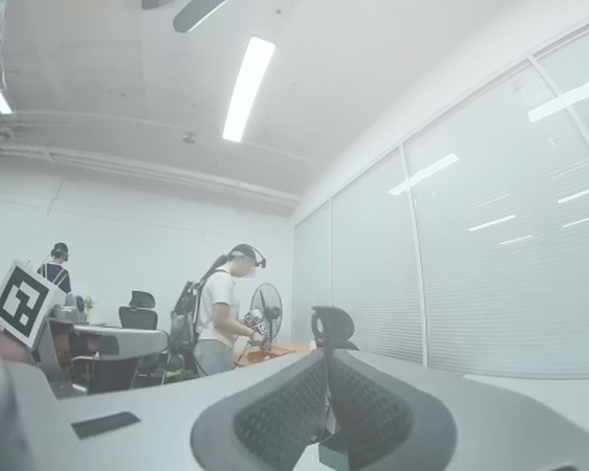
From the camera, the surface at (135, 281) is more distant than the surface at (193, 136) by 0.39 metres.
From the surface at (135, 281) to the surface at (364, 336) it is 3.32 metres.
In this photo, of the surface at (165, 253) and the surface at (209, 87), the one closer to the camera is the surface at (209, 87).
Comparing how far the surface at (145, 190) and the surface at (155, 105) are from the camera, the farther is the surface at (145, 190).
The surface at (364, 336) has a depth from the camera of 1.72 metres.
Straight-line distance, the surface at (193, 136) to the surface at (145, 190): 1.60 metres.
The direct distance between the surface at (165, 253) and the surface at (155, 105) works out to 2.36 metres.
